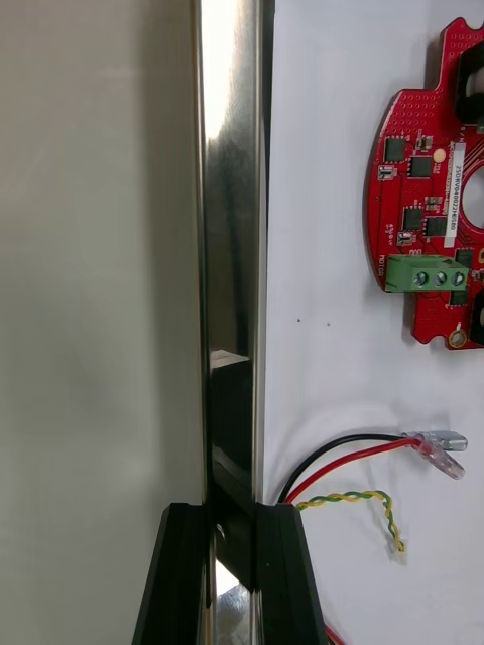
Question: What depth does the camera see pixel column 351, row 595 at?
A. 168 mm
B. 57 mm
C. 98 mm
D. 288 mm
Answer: A

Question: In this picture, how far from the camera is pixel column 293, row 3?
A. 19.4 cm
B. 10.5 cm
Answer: B

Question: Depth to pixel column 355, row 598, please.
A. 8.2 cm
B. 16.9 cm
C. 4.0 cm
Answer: B

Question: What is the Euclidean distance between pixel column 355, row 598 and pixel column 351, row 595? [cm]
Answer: 0.3 cm

